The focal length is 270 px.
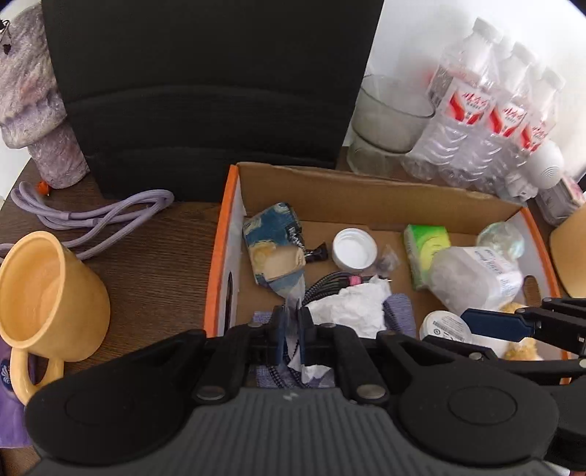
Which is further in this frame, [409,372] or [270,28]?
[270,28]

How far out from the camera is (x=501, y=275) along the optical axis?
17.9cm

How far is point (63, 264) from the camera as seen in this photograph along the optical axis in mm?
143

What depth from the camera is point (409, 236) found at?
258mm

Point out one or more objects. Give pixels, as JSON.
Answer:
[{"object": "cup", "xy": [48, 293]}]

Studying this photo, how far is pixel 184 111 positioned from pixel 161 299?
6.32 inches

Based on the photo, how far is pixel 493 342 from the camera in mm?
177

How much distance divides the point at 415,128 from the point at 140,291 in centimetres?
30.5

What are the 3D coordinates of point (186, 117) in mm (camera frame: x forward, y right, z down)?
(194, -85, -104)

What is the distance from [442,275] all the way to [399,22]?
256 millimetres

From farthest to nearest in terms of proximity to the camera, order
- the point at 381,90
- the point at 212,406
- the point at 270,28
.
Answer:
the point at 381,90 > the point at 270,28 > the point at 212,406

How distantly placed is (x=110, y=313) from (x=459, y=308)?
12.07 inches

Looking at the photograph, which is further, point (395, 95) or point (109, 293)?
point (395, 95)

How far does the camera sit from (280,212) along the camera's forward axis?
0.236 metres

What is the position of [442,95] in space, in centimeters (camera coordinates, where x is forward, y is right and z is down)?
(22.6, 16.0, -15.9)

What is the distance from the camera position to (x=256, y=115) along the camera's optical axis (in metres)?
0.194

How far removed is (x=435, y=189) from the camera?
225mm

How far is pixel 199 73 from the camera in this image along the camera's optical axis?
0.527 ft
